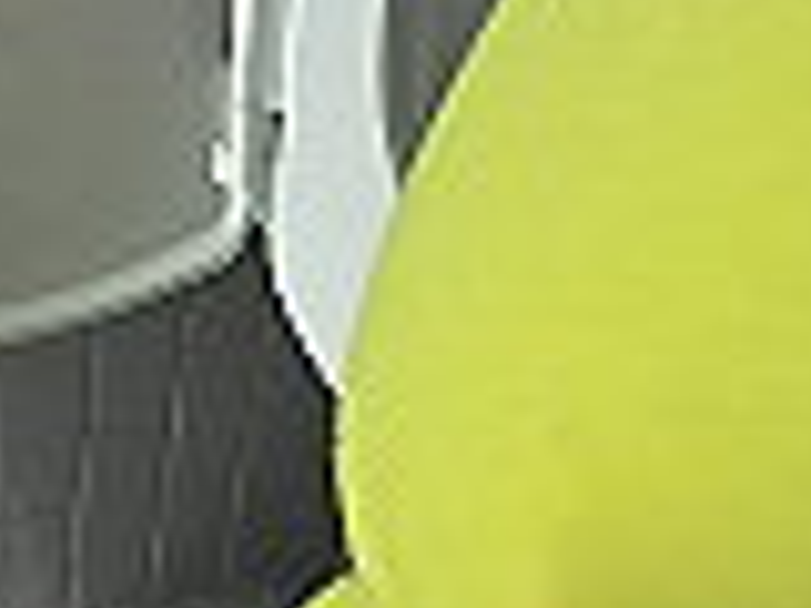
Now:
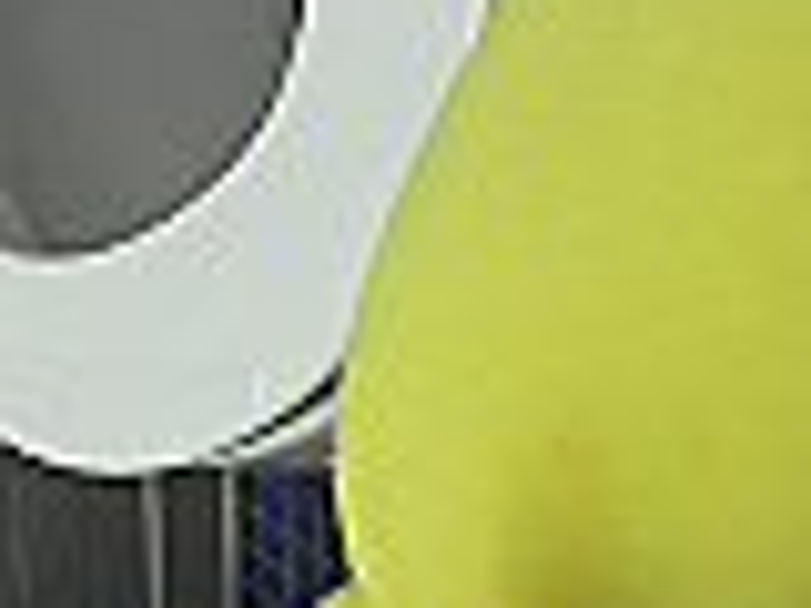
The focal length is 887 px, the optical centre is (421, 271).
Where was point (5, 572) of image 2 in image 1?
[222, 498]
